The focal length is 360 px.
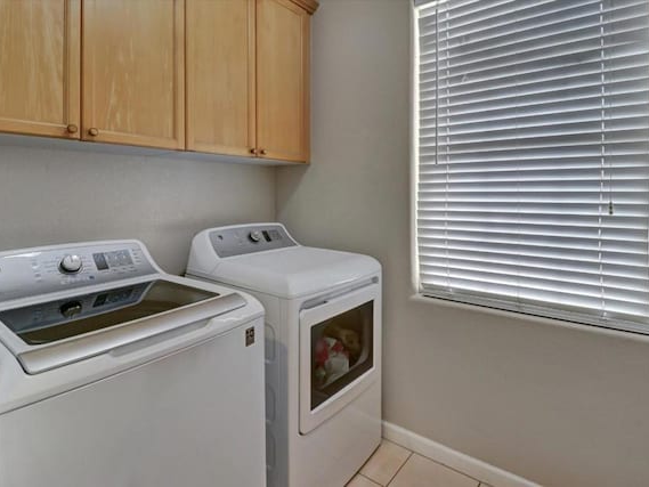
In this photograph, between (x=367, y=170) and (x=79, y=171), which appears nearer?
(x=79, y=171)

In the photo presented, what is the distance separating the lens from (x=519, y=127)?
56.9 inches

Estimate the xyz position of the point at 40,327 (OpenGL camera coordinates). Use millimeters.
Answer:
(-709, -211, -907)

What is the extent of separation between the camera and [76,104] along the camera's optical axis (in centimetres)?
114

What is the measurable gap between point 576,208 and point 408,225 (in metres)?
0.66

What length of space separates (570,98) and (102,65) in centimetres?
164

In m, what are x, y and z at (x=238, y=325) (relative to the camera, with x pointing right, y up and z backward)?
(-0.25, -0.24, -1.08)

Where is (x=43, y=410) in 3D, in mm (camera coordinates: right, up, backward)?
(-530, -315, -687)

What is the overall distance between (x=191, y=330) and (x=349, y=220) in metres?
1.15

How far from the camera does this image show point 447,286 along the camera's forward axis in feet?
5.49

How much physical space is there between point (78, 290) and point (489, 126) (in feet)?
5.49

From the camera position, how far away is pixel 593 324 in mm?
1335

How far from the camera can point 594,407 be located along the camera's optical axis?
1.35 metres

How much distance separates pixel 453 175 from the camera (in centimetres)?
162

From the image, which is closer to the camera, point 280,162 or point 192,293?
point 192,293

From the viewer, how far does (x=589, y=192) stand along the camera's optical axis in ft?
4.32

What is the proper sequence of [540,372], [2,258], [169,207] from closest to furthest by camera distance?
1. [2,258]
2. [540,372]
3. [169,207]

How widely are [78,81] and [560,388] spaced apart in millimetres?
2016

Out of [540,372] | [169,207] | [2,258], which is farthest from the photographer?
[169,207]

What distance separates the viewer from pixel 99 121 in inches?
47.3

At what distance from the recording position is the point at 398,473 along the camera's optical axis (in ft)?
5.44

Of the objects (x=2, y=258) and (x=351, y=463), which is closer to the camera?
(x=2, y=258)

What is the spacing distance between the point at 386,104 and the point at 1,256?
164 cm
